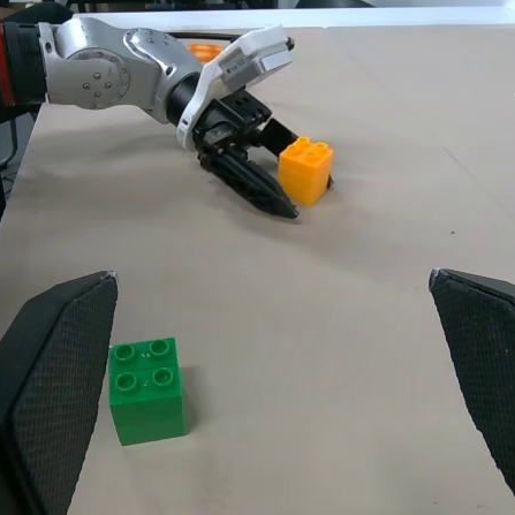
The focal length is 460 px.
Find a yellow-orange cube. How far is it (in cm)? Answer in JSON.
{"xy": [304, 163], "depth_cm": 33.7}
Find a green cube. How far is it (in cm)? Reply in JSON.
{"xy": [146, 394], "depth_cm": 18.9}
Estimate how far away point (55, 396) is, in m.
0.07
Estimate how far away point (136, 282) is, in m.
0.28
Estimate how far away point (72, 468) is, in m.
0.07
